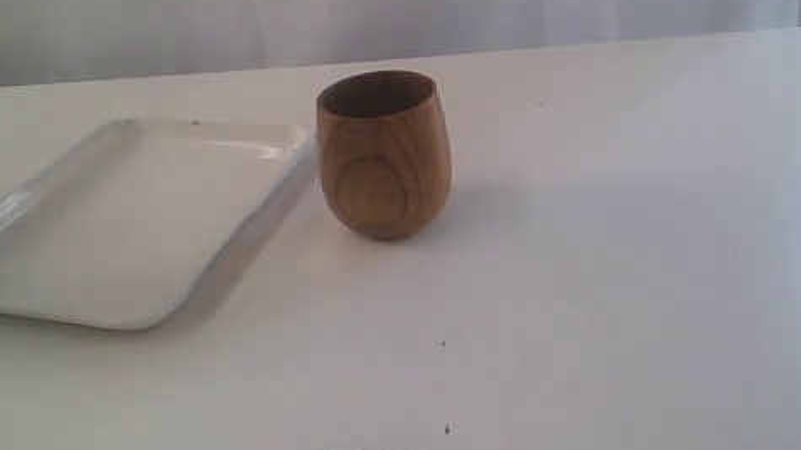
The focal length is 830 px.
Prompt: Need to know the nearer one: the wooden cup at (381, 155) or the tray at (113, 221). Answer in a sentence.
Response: Pretty sure it's the wooden cup.

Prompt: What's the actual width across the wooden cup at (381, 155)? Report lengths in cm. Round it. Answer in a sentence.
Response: It measures about 7 cm.

